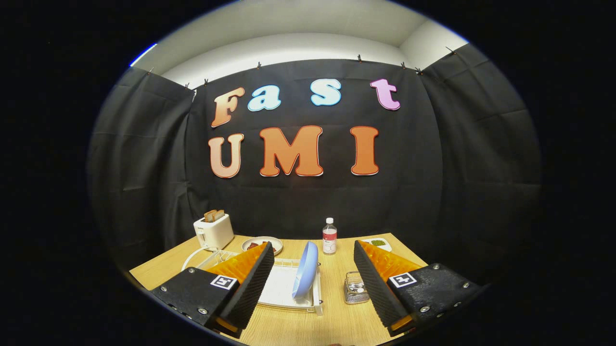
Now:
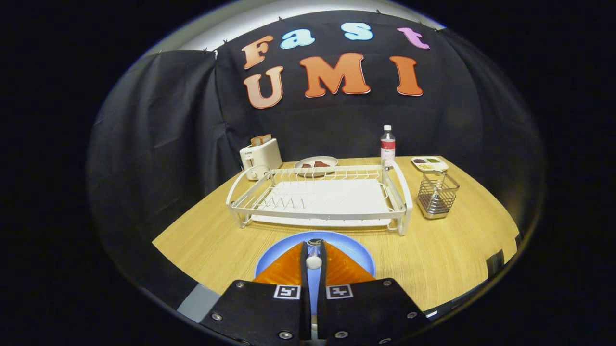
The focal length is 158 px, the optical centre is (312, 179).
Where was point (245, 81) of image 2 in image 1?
[209, 142]
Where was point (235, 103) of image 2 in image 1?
[199, 162]
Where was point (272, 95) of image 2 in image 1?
[230, 165]
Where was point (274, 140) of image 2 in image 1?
[226, 217]
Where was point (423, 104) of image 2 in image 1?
[377, 182]
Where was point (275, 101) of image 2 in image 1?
[232, 173]
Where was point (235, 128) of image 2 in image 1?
[196, 188]
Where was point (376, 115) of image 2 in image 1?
[326, 198]
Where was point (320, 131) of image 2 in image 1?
[271, 209]
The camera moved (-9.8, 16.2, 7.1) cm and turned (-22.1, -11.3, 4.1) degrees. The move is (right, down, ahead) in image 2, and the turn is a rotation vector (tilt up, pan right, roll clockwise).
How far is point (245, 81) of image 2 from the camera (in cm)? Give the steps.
Same point in image 1: (209, 142)
Lens distortion: too large to triangulate
Depth by eye ≈ 72.8 cm
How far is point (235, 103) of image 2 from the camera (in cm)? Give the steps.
Same point in image 1: (199, 162)
Lens distortion: too large to triangulate
Depth by eye ≈ 78.9 cm
